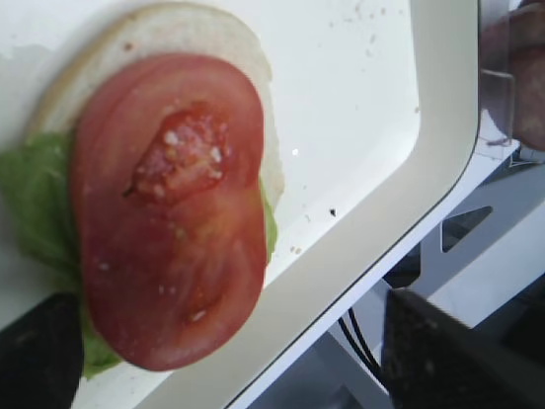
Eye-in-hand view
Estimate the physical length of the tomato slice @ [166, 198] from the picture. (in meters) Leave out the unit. 0.091
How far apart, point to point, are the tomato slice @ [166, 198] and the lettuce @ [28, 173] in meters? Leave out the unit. 0.034
